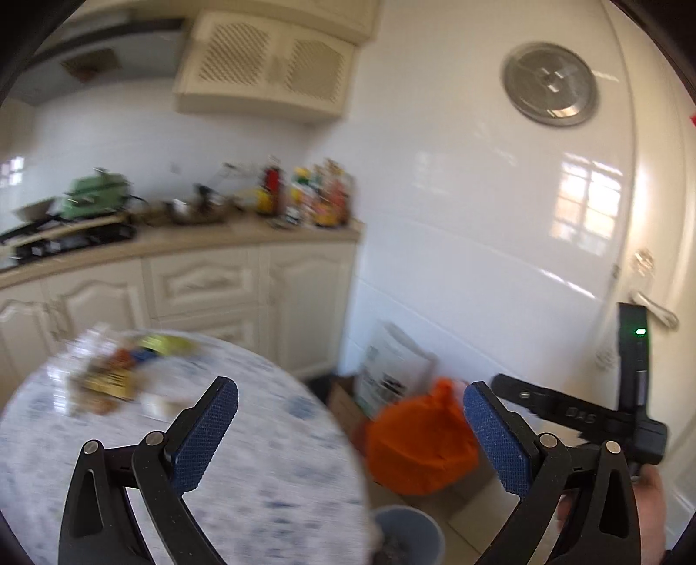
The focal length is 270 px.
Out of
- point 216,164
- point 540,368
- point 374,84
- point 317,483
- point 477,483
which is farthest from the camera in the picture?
point 216,164

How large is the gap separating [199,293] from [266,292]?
248 mm

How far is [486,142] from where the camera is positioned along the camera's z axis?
611 millimetres

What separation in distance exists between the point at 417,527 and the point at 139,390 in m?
0.779

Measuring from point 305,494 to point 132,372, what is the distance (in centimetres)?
30.9

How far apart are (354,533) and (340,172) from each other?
1.150 meters

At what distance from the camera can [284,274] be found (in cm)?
97.9

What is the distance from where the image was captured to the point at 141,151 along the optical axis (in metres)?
0.837

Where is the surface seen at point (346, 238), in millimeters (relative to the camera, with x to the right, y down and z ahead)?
(-8, -258, 1077)

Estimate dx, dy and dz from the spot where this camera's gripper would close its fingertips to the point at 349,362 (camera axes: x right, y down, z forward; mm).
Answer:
(5, 250, 1174)

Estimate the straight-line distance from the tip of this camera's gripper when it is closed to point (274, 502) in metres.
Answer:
0.189

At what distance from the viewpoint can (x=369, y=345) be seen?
1009 millimetres

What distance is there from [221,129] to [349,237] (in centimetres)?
85.5

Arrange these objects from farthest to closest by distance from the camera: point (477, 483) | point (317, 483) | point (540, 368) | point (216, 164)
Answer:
point (216, 164) → point (477, 483) → point (540, 368) → point (317, 483)

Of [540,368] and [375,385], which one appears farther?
[375,385]

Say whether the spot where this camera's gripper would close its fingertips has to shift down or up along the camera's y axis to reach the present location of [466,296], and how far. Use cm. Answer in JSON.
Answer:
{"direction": "up", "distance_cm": 5.6}

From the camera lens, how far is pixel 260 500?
20.4cm

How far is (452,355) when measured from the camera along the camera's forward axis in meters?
0.829

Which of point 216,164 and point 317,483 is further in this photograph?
point 216,164

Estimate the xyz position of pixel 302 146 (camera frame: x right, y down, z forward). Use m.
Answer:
(-0.254, -0.860, 1.314)

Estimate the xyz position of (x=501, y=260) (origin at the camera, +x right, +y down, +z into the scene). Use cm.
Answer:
(41.5, -11.5, 65.6)

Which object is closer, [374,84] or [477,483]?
[477,483]

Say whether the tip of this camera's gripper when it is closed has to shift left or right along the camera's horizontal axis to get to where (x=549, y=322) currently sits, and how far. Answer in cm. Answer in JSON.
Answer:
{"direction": "right", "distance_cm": 51.2}

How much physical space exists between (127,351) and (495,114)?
1.016 metres

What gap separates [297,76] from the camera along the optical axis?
83.8 cm

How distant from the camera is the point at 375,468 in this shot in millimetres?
708

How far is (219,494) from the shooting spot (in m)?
0.198
